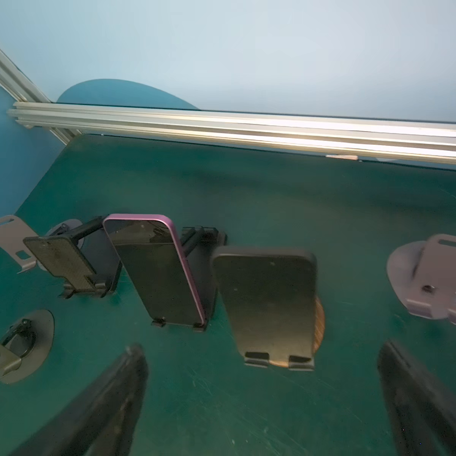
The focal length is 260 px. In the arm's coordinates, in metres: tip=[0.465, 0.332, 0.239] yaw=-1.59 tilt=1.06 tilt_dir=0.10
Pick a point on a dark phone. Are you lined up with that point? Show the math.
Dark phone: pixel (265, 300)
Spot straight below the gripper: (296, 377)
Gap right in the image ≈ -0.011 m
Gap up in the image ≈ 0.045 m
Image right, in the arm's axes = (cos(yaw), sin(yaw)) = (cos(-1.59), sin(-1.59)) = (-0.019, -1.000)
Image up, in the arm's axes = (-sin(yaw), cos(yaw)) = (1.000, -0.019)
Move = gap right × image right + gap up × image up = -0.011 × (-0.019, -1.000) + 0.045 × (1.000, -0.019) = (0.045, 0.010) m
New position = tip + move = (0.465, 0.332) + (0.045, 0.010) = (0.510, 0.342) m
Distance to move = √(0.045² + 0.010²) = 0.046 m
Lined up (within 0.02 m)? 0.046 ≥ 0.02, so no
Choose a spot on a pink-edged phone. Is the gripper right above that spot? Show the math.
Pink-edged phone: pixel (155, 268)
Spot straight below the gripper: (296, 377)
Gap right in the image ≈ -0.131 m
Gap up in the image ≈ 0.091 m
Image right, in the arm's axes = (cos(yaw), sin(yaw)) = (cos(-1.59), sin(-1.59)) = (-0.019, -1.000)
Image up, in the arm's axes = (-sin(yaw), cos(yaw)) = (1.000, -0.019)
Move = gap right × image right + gap up × image up = -0.131 × (-0.019, -1.000) + 0.091 × (1.000, -0.019) = (0.093, 0.129) m
New position = tip + move = (0.465, 0.332) + (0.093, 0.129) = (0.558, 0.461) m
Distance to move = √(0.093² + 0.129²) = 0.159 m
Lined up (within 0.02 m)? 0.159 ≥ 0.02, so no
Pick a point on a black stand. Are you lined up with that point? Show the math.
Black stand: pixel (205, 234)
Spot straight below the gripper: (296, 377)
Gap right in the image ≈ -0.111 m
Gap up in the image ≈ 0.163 m
Image right, in the arm's axes = (cos(yaw), sin(yaw)) = (cos(-1.59), sin(-1.59)) = (-0.019, -1.000)
Image up, in the arm's axes = (-sin(yaw), cos(yaw)) = (1.000, -0.019)
Move = gap right × image right + gap up × image up = -0.111 × (-0.019, -1.000) + 0.163 × (1.000, -0.019) = (0.165, 0.108) m
New position = tip + move = (0.465, 0.332) + (0.165, 0.108) = (0.630, 0.440) m
Distance to move = √(0.165² + 0.108²) = 0.197 m
Lined up (within 0.02 m)? 0.197 ≥ 0.02, so no
